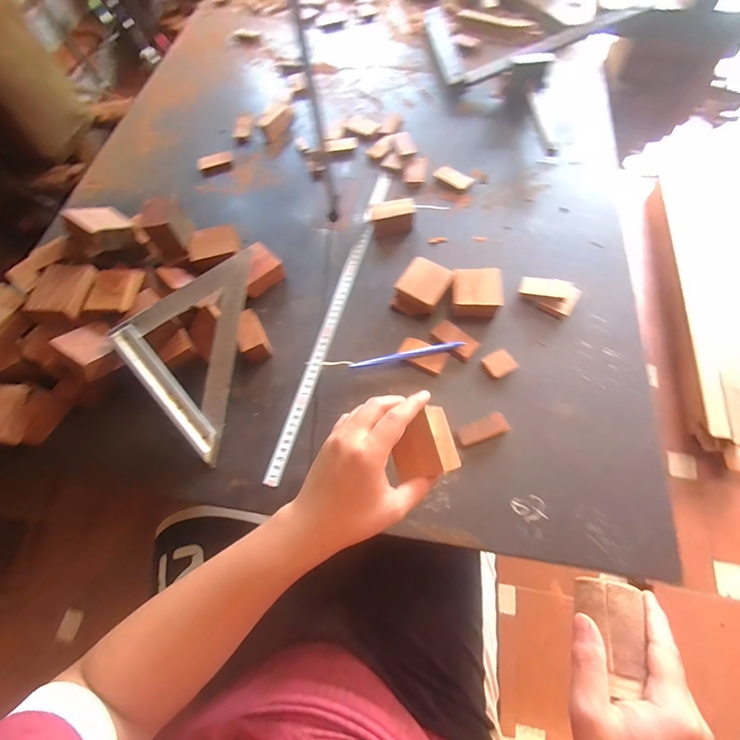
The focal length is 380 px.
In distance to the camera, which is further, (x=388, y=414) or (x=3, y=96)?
(x=3, y=96)

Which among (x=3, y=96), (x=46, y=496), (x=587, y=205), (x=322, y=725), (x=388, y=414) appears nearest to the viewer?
(x=388, y=414)

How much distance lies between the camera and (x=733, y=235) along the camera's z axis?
1626 mm

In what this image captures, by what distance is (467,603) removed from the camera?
0.458 meters

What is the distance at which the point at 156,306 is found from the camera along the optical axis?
0.445 meters

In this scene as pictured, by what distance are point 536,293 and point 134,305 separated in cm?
49.3

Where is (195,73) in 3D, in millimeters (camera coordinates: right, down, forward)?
(-372, -634, 810)

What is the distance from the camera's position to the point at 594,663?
0.276 meters

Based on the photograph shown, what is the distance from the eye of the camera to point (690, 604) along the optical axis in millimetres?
1058

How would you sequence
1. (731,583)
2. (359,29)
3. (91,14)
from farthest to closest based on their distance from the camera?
(91,14) > (731,583) > (359,29)

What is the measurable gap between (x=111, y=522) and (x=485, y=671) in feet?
4.490

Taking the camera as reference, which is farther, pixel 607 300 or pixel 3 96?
pixel 3 96

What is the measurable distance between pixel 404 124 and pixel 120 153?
1.680 feet

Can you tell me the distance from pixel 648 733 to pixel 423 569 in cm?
27.9

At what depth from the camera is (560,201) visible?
0.558 meters

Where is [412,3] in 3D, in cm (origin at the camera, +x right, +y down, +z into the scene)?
(9.3, -79.9, 82.5)

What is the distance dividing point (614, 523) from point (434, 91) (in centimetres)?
74.3

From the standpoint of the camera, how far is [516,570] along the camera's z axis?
3.584ft

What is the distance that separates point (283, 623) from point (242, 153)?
71.6 centimetres

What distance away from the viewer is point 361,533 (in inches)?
11.99

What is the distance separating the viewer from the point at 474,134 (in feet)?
2.103

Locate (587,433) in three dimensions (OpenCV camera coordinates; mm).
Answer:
(236, 69, 410)

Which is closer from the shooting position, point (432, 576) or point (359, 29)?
point (432, 576)
